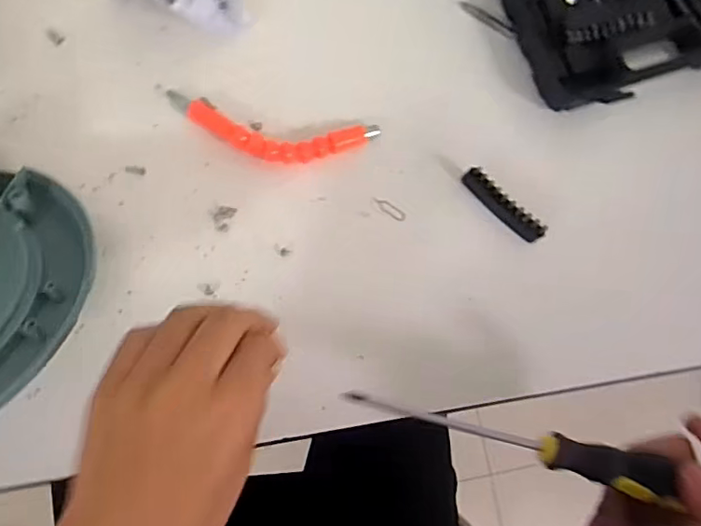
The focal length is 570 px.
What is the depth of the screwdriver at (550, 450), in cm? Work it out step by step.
Opposite edges: (343, 396), (677, 480)
Actual size across the view: about 21.5 cm
Size in pixels = sqrt((677 - 343)^2 + (480 - 396)^2) = 344 px
Depth = focal length * actual size / size in pixels = 570 * 21.5 / 344 = 35.6 cm
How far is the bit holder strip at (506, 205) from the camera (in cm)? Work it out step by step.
Opposite edges: (464, 171), (540, 239)
Actual size across the view: about 7.8 cm
Size in pixels = sqrt((540 - 464)^2 + (239 - 171)^2) = 102 px
Depth = focal length * actual size / size in pixels = 570 * 7.8 / 102 = 43.6 cm
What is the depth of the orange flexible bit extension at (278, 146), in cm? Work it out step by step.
Opposite edges: (166, 94), (380, 133)
Actual size across the view: about 16.4 cm
Size in pixels = sqrt((380 - 166)^2 + (133 - 94)^2) = 218 px
Depth = focal length * actual size / size in pixels = 570 * 16.4 / 218 = 42.9 cm
